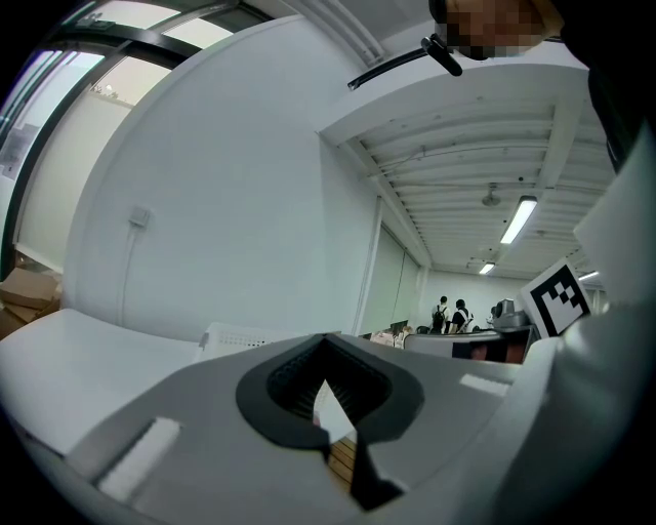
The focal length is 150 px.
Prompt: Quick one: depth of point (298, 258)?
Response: 1.12 m

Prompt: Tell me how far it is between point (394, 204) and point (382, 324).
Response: 2.13 m

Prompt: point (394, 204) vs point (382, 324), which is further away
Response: Point (382, 324)

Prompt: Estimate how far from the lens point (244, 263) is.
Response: 0.85 m

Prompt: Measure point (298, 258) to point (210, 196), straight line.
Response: 0.69 m

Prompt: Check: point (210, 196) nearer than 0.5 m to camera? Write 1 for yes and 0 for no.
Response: 0

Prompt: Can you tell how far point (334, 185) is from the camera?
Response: 1.36 m

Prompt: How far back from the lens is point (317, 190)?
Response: 1.21 m

